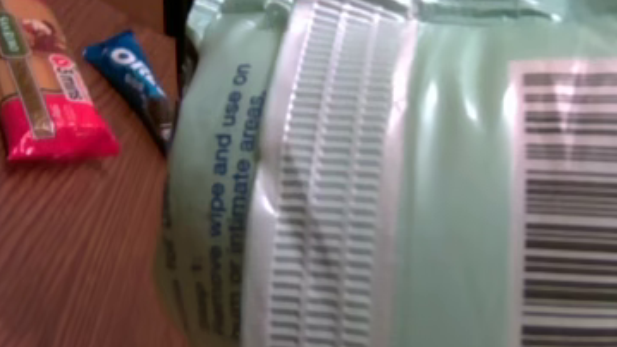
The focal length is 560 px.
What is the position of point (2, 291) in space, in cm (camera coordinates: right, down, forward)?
(-21.2, 8.4, 43.1)

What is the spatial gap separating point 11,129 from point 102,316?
186 mm

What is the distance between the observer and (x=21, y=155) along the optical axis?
0.514 meters

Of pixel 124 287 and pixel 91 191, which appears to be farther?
pixel 91 191

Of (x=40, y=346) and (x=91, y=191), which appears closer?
(x=40, y=346)

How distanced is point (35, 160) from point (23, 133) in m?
0.032

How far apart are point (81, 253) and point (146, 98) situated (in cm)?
23.0

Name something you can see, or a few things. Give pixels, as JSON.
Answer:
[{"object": "barcode", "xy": [607, 213]}]

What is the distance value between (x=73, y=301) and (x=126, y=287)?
0.150ft

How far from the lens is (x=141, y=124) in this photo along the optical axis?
67.0 centimetres

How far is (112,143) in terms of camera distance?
0.565 metres

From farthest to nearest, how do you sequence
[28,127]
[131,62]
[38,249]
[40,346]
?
[131,62] → [28,127] → [38,249] → [40,346]

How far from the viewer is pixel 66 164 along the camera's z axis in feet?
1.832

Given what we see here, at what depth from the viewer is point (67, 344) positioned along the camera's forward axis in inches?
16.74

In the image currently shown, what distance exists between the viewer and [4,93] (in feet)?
1.795

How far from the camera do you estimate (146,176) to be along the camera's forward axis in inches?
23.94

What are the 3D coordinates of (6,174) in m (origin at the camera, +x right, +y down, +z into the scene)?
(-0.247, 0.002, 0.512)

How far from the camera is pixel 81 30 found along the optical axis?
0.745 metres
